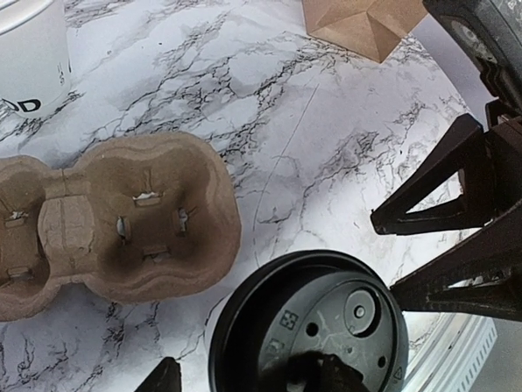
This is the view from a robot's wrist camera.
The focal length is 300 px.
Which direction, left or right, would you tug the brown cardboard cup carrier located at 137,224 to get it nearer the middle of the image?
Right
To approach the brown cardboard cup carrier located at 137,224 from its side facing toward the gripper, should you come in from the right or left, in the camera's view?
Right
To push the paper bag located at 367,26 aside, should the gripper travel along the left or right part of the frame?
Right
